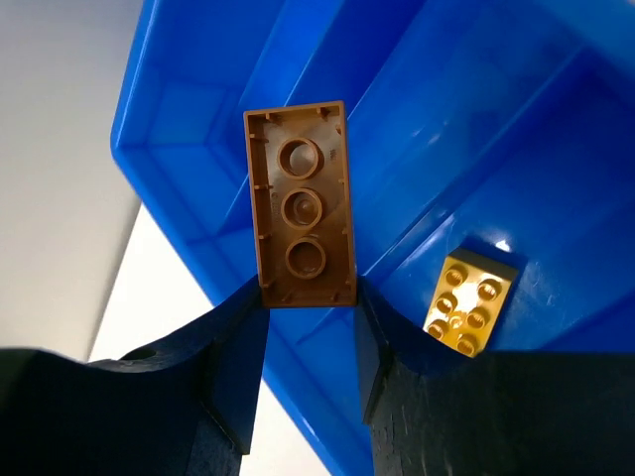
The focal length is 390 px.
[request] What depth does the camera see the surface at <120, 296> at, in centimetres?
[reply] 47.5 centimetres.
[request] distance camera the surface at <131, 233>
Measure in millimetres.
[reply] Maybe 429 millimetres.
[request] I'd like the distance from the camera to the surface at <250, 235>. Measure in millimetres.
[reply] 248 millimetres or so.
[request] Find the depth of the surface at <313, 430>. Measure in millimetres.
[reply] I'd estimate 185 millimetres.
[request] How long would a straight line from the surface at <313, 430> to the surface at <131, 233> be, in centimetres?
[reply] Roughly 33.5 centimetres.
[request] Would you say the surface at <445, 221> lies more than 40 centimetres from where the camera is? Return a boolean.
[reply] False
